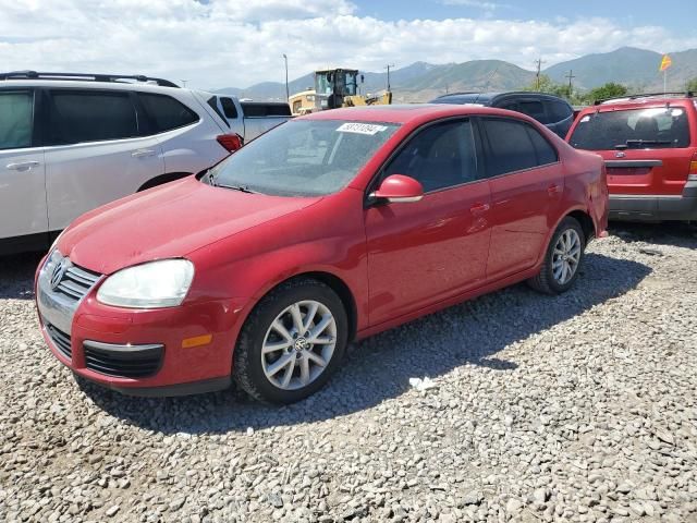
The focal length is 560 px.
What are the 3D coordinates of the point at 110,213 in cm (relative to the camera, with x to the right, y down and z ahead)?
(-153, -31, 359)

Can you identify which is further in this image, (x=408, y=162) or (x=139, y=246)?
(x=408, y=162)

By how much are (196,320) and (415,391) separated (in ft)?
4.44

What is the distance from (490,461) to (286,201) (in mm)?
1765

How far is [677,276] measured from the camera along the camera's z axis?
5.37 meters

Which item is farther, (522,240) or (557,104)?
(557,104)

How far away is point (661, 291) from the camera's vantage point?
4961mm

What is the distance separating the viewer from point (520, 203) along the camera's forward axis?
4195mm

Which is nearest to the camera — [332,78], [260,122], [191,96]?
[191,96]

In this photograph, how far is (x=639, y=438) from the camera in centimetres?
283

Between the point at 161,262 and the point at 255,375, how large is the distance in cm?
75

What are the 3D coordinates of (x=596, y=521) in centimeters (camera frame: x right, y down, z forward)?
(102, 107, 229)

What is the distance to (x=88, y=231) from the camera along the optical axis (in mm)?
3307

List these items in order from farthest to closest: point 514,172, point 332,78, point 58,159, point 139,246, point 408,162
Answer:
point 332,78 > point 58,159 > point 514,172 > point 408,162 > point 139,246

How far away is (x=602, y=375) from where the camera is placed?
11.4ft

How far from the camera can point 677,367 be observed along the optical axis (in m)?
3.56

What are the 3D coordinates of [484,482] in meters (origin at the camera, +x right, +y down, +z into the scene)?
(0.62, 1.00, 2.53)

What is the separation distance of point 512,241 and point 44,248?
4.17 metres

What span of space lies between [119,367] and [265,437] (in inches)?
31.7

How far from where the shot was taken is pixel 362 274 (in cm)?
324

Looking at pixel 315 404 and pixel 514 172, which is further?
pixel 514 172

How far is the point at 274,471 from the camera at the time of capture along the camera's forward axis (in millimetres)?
2590

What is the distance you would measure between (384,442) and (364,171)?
5.11ft
